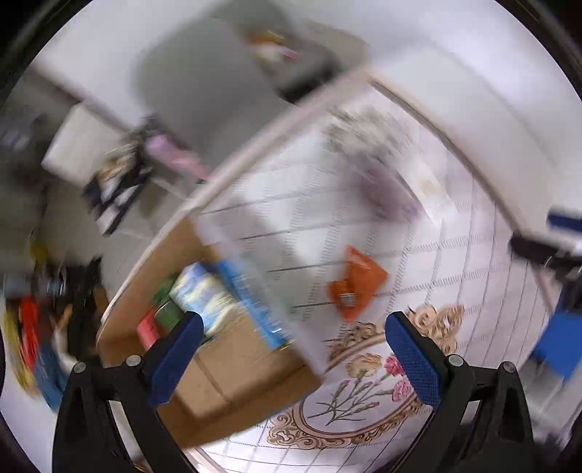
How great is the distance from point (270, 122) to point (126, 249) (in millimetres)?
1396

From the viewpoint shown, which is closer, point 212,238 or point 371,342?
point 212,238

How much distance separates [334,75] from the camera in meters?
0.88

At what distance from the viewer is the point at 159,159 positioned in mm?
843

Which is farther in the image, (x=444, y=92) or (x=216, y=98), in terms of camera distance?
(x=216, y=98)

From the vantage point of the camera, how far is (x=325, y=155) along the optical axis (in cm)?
34.9

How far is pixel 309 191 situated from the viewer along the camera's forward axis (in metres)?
0.35

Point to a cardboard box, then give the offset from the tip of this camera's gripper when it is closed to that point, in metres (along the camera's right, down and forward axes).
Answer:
[232, 370], offset (-0.101, 0.169, 0.194)

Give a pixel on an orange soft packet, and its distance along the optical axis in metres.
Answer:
(355, 286), 0.302 metres

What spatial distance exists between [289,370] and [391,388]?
0.556 ft

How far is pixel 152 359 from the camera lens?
6.5cm

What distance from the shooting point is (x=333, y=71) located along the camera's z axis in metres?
0.85

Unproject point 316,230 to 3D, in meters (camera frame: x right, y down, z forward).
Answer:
(0.035, -0.027, 0.337)

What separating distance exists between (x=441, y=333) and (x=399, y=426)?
18.8cm

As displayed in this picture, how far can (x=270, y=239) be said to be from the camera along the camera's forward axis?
0.35 m

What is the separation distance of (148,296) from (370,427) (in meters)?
0.46

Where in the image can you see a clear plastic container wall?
(252, 265)

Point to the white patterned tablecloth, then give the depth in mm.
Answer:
(455, 291), 284 mm

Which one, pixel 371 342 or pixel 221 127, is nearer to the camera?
pixel 371 342

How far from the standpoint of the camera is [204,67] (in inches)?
20.00

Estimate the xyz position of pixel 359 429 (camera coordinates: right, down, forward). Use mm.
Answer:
(114, 314, 280)
